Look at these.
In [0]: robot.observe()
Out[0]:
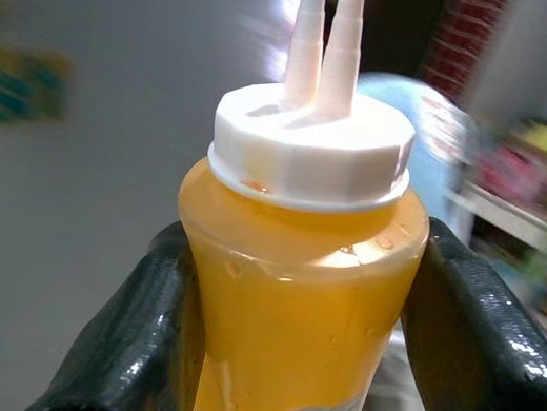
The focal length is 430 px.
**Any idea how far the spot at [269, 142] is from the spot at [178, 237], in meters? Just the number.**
0.026

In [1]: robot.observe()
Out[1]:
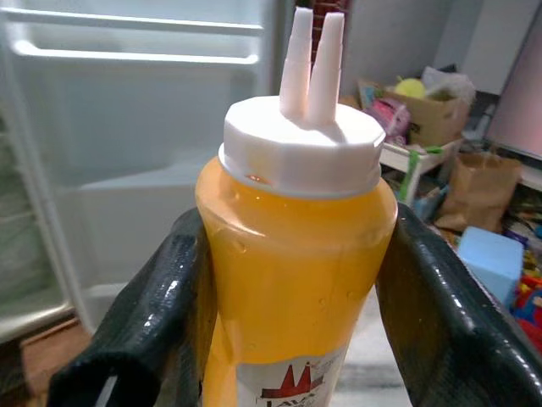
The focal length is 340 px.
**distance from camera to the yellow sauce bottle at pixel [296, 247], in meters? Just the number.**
0.064

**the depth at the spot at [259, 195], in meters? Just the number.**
0.068

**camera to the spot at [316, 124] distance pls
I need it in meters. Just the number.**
0.067

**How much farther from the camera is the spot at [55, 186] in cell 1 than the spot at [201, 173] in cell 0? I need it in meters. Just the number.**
0.485

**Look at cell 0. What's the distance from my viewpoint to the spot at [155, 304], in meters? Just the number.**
0.062

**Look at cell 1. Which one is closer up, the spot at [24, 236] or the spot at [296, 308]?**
spot at [296, 308]

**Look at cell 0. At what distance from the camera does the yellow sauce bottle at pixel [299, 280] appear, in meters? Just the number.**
0.064

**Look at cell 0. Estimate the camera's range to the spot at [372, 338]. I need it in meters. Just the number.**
0.079

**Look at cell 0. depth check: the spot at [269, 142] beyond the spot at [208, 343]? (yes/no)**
no

